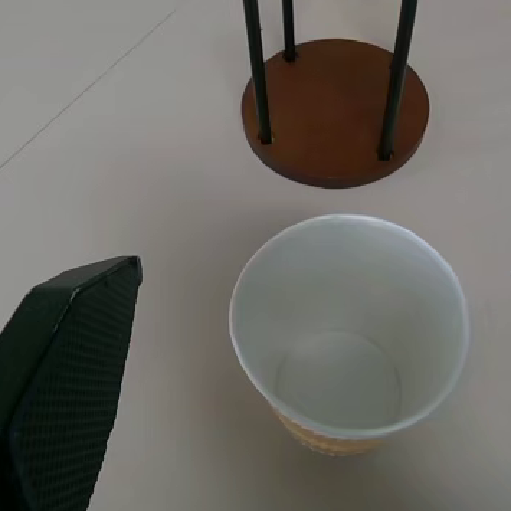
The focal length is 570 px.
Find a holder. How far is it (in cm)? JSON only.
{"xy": [327, 85], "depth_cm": 32.9}
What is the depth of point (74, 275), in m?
0.087
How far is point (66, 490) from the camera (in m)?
0.071
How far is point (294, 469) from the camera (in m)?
0.226
